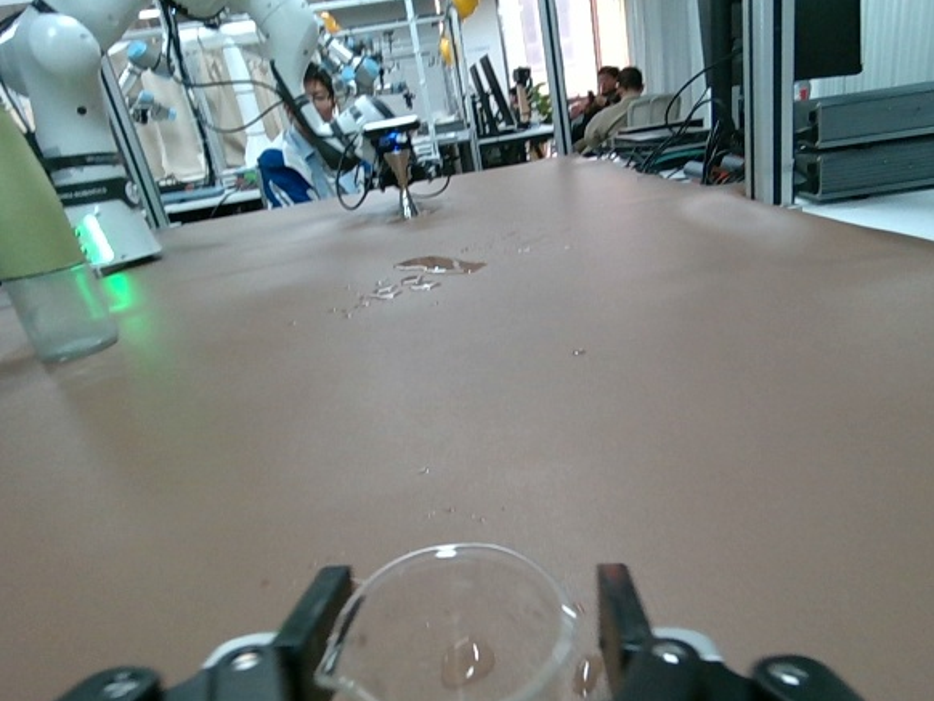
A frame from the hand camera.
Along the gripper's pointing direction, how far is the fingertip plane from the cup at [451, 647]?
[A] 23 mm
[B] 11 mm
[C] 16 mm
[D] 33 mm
[D]
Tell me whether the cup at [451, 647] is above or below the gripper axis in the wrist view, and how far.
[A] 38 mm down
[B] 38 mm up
[A]
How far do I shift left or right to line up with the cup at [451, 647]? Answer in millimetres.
10 mm left.
